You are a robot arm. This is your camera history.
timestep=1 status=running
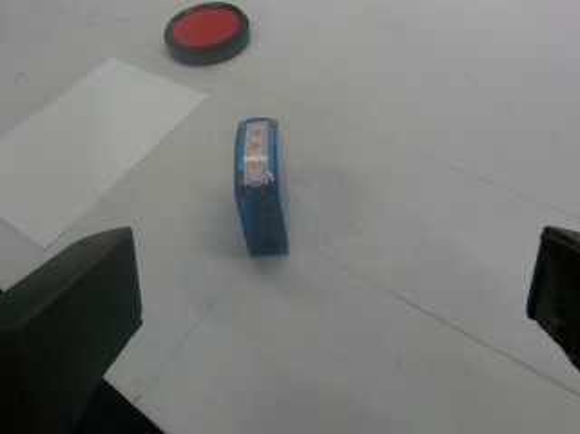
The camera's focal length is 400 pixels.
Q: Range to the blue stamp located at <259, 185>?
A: It's roughly 16.9 cm from the lens.
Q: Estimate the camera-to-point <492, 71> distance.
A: Estimated at 28.0 cm.
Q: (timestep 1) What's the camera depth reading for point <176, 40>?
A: 31.1 cm, roughly.
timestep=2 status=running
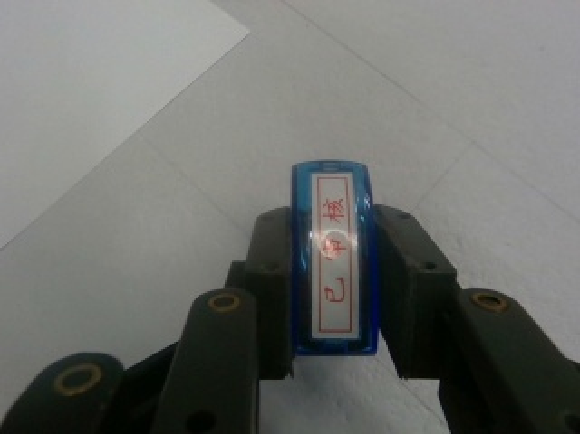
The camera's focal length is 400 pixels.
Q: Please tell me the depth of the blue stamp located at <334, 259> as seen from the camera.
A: Roughly 8.7 cm from the viewpoint.
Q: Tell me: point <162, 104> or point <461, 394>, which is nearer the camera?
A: That would be point <461, 394>.
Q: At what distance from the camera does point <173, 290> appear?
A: Close to 14.5 cm.
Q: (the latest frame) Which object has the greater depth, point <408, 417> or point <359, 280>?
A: Point <408, 417> is further.
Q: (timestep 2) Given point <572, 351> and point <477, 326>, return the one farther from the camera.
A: Point <572, 351> is more distant.
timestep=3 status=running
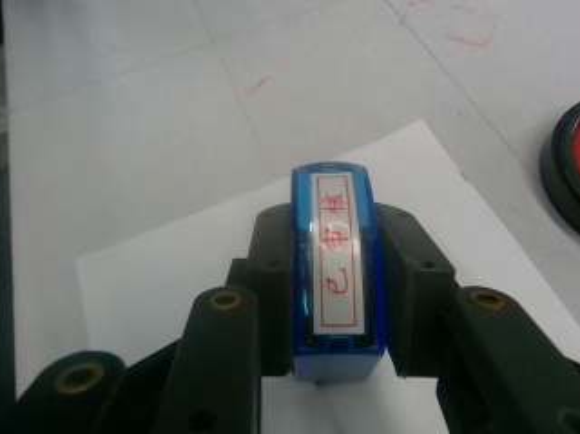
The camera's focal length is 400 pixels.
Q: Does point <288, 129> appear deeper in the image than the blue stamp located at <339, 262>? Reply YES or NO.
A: YES
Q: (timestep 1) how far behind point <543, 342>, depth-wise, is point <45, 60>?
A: 15.5 cm.
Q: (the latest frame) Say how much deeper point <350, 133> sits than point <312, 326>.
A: 8.7 cm.
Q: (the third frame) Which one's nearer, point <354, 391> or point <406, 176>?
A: point <354, 391>
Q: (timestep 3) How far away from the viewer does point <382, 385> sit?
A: Maybe 12.1 cm.
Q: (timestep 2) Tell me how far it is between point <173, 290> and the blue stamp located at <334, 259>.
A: Looks like 8.0 cm.
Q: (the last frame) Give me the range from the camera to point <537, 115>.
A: It's roughly 16.2 cm from the lens.
